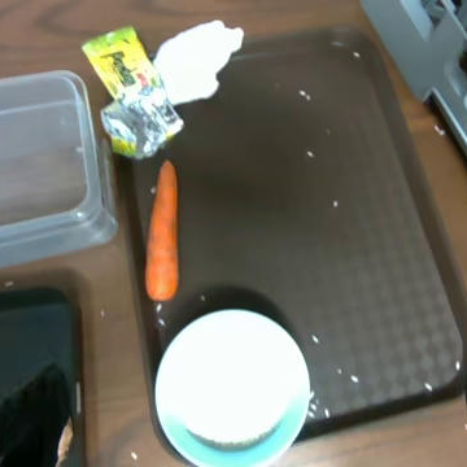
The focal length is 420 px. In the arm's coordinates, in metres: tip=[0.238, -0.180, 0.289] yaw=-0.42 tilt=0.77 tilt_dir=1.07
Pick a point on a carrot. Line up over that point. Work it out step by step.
Carrot: at (164, 253)
Spot straight below the gripper: (241, 373)
Offset right in the picture ≈ -0.072 m
Offset up in the picture ≈ 0.102 m
Picture right, in the arm's axes = (cos(yaw), sin(yaw)) = (cos(-0.42), sin(-0.42)) = (0.913, -0.408)
Picture up, in the arm's axes = (-sin(yaw), cos(yaw)) = (0.408, 0.913)
Move = offset right · picture right + offset up · picture up = -0.072 · (0.913, -0.408) + 0.102 · (0.408, 0.913) = (-0.024, 0.123) m
Target = tip + move = (0.238, -0.180) + (-0.024, 0.123) = (0.214, -0.057) m
Length of the move = √((-0.024)² + 0.123²) = 0.125 m
Lined up to begin with (within 0.02 m)? 0.125 ≥ 0.02, so no
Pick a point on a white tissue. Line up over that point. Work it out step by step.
White tissue: at (195, 53)
Spot straight below the gripper: (241, 373)
Offset right in the picture ≈ -0.057 m
Offset up in the picture ≈ 0.319 m
Picture right, in the arm's axes = (cos(yaw), sin(yaw)) = (cos(-0.42), sin(-0.42)) = (0.913, -0.408)
Picture up, in the arm's axes = (-sin(yaw), cos(yaw)) = (0.408, 0.913)
Move = offset right · picture right + offset up · picture up = -0.057 · (0.913, -0.408) + 0.319 · (0.408, 0.913) = (0.078, 0.315) m
Target = tip + move = (0.238, -0.180) + (0.078, 0.315) = (0.316, 0.135) m
Length of the move = √(0.078² + 0.315²) = 0.325 m
Lined up to begin with (within 0.02 m)? 0.325 ≥ 0.02, so no
